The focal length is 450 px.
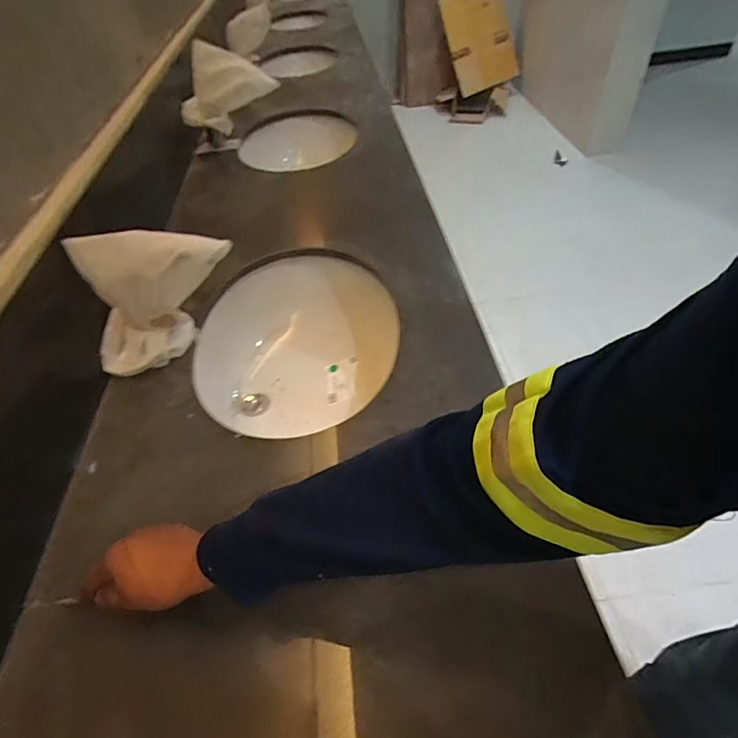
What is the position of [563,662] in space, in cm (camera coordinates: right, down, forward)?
(18.0, 27.1, 41.2)

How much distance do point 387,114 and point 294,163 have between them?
12.61 inches

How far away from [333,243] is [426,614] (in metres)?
1.101

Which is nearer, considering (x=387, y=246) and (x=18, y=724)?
(x=18, y=724)

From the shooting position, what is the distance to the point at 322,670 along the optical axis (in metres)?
0.415

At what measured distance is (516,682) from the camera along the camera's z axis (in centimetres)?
40.8

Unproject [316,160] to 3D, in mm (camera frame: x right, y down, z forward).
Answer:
(-162, -637, 1365)

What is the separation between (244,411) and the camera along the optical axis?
2.795 ft

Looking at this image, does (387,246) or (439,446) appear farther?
(387,246)

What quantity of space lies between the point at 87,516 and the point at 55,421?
197mm

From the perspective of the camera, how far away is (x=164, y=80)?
105.8 centimetres

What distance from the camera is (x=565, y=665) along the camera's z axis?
411mm

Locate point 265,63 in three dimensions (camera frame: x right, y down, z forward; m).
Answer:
(-0.395, -1.170, 1.707)

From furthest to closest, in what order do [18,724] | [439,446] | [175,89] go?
[175,89]
[18,724]
[439,446]

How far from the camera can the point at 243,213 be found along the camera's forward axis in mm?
1226

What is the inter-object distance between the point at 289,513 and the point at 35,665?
313 mm

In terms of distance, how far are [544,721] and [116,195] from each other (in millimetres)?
1432

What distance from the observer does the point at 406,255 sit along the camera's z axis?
1.303m

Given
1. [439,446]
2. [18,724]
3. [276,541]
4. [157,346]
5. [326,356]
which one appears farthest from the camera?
[326,356]

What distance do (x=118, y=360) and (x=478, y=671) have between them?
2.045 ft

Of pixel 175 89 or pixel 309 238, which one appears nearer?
pixel 175 89

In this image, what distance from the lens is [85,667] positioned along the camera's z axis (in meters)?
0.417

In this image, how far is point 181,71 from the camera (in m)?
1.078
